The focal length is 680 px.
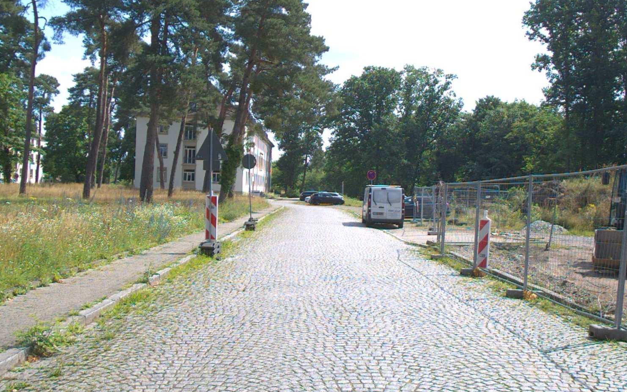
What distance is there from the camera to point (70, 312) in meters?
8.22

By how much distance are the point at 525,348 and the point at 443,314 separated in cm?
194

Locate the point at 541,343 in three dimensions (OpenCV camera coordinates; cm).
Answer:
(242, 150, 723)

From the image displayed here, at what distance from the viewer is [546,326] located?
8.29 metres

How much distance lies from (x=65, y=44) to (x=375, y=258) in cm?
4128

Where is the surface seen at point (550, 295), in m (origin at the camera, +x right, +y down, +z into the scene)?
(3.59, 1.44, 10.32)

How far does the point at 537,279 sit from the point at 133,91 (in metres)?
30.3

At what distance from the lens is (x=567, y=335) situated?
7791 millimetres

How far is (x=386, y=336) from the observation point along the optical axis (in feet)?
24.1

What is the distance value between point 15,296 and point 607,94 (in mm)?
79532

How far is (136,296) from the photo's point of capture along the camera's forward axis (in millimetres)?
9913

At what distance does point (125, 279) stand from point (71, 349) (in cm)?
474

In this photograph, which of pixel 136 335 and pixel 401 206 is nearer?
pixel 136 335

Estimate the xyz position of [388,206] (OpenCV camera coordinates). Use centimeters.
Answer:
(367, 49, 3354)

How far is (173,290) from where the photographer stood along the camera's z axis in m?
10.9

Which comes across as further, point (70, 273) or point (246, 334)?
point (70, 273)

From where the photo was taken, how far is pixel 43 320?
22.5 ft

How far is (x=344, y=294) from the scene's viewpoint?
1055 centimetres

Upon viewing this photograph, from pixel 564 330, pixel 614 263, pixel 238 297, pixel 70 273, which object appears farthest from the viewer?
pixel 614 263

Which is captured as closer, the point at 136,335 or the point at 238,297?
the point at 136,335

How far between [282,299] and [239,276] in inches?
108

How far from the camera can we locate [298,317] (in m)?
8.53

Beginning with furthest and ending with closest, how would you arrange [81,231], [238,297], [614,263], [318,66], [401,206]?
[318,66], [401,206], [614,263], [81,231], [238,297]
